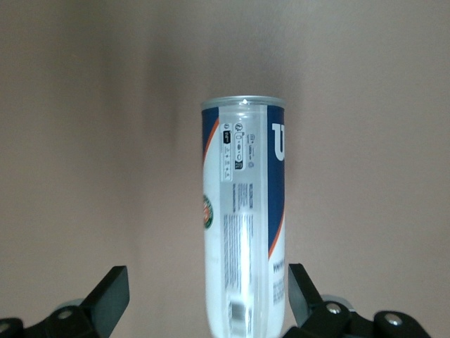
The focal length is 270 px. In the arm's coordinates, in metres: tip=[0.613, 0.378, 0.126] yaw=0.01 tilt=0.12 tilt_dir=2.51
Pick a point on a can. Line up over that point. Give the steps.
Can: at (242, 126)
Spot straight below the gripper: (213, 257)
Gap right in the image: about 0.021 m
Gap up in the image: about 0.087 m
Image right, in the arm's axes = (cos(yaw), sin(yaw)) = (cos(0.01), sin(0.01)) = (1.000, 0.010)
Image up, in the arm's axes = (-sin(yaw), cos(yaw)) = (-0.010, 1.000)
Move = gap right * image right + gap up * image up = 0.021 * (1.000, 0.010) + 0.087 * (-0.010, 1.000) = (0.020, 0.087) m
Goal = tip + move = (0.613, 0.378) + (0.020, 0.087) = (0.633, 0.465) m
Length of the move = sqrt(0.020^2 + 0.087^2) = 0.089 m
Lined up before moving (within 0.02 m)? 0.089 >= 0.02, so no
